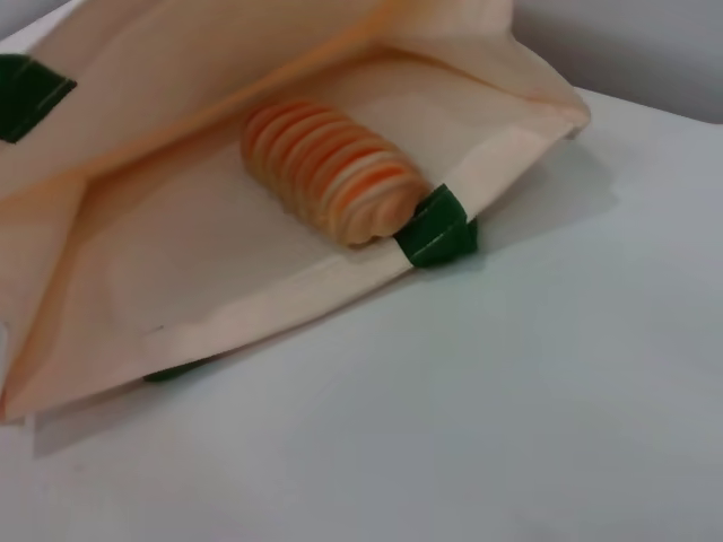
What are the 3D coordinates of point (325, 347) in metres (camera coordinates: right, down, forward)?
(-0.020, 0.035, 0.321)

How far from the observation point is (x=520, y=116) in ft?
1.119

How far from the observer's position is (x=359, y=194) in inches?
12.29

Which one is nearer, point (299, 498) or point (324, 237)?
point (299, 498)

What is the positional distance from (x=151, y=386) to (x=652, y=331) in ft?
0.748

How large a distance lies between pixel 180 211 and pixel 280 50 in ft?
0.347

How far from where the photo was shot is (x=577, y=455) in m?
0.251

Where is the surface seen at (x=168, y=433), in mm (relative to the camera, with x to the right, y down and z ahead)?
(-90, 72, 309)

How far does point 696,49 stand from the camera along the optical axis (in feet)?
1.290

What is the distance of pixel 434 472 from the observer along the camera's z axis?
260 millimetres

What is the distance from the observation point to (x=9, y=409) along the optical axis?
1.018 feet

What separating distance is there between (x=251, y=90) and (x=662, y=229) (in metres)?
0.235

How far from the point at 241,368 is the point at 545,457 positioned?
0.147m

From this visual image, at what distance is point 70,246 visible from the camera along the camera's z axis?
1.238 feet

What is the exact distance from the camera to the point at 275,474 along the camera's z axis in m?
0.279

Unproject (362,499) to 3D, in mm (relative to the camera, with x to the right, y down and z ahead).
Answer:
(-3, 86, 261)

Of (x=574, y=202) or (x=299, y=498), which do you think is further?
(x=574, y=202)

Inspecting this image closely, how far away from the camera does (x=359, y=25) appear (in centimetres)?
39.4

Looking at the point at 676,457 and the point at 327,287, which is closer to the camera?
the point at 676,457

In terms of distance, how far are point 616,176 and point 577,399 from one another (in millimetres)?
141

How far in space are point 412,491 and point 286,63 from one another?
0.830ft
